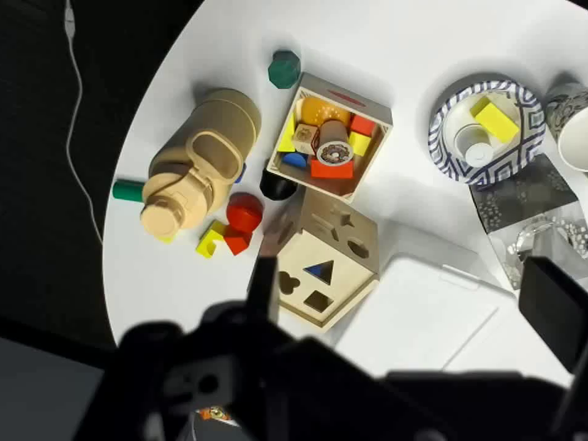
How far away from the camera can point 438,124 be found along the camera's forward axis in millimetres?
605

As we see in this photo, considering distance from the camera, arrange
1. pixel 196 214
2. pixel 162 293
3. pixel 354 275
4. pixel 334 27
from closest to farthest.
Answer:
pixel 196 214 < pixel 334 27 < pixel 354 275 < pixel 162 293

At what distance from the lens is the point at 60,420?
192.5cm

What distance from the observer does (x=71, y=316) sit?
2141mm

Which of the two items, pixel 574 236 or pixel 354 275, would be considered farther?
pixel 354 275

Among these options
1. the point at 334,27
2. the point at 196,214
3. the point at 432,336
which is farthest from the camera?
the point at 432,336

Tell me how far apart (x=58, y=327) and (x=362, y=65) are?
2130mm

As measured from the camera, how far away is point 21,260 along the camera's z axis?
196.8 centimetres

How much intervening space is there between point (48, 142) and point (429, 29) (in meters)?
1.482

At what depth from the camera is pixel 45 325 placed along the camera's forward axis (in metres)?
2.194

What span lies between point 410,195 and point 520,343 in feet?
1.297

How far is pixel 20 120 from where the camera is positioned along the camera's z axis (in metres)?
1.591

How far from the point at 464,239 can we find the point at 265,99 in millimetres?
396

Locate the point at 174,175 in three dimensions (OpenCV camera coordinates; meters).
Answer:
(-0.128, -0.048, 0.487)

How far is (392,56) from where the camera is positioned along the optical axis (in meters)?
0.586

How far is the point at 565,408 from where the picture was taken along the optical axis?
0.244ft

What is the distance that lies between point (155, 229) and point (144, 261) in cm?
38.7

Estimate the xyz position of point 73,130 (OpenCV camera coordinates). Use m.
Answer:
(-0.757, -0.310, 1.589)

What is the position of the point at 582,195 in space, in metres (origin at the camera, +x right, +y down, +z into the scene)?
(0.438, -0.038, 0.664)

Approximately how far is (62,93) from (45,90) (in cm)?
5.8

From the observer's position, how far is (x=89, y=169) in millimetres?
1671

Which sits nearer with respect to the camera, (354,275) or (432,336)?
(354,275)

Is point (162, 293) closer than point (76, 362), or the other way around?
point (162, 293)
